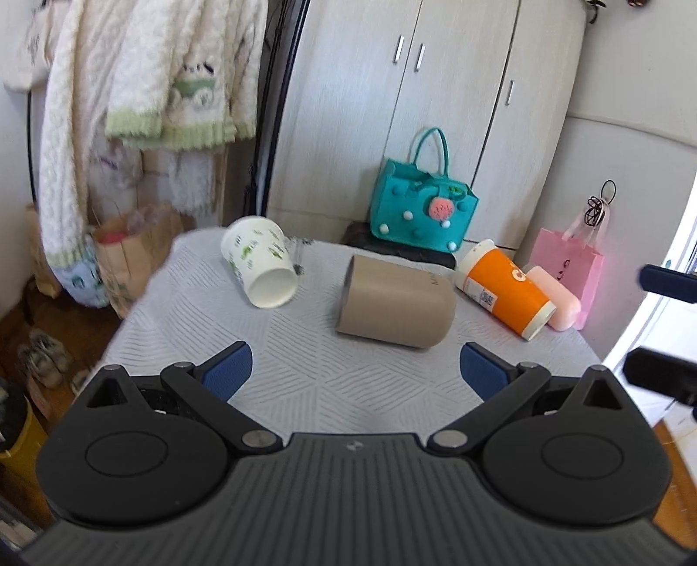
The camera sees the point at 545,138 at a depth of 1031 mm.
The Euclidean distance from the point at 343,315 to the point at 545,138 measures 1204 mm.
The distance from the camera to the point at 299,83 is 839 mm.
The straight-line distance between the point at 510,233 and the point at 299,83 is 981 mm.
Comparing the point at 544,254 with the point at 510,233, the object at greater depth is the point at 510,233.
